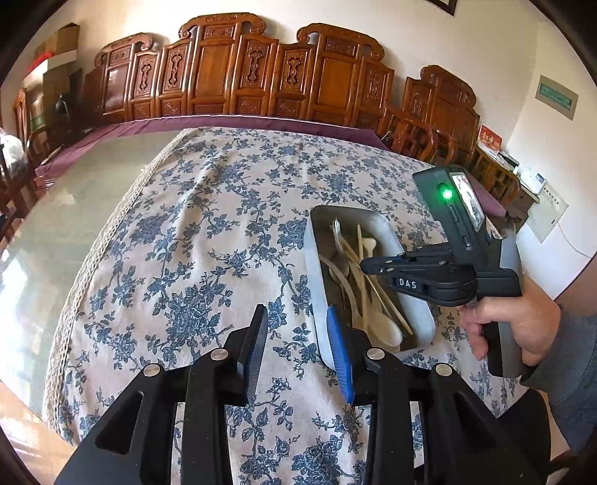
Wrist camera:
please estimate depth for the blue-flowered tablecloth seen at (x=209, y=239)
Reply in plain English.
31.0 cm.
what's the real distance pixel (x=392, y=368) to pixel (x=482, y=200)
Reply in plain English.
I get 132.8 cm.
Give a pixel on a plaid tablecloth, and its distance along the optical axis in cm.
I don't see any plaid tablecloth in this image.
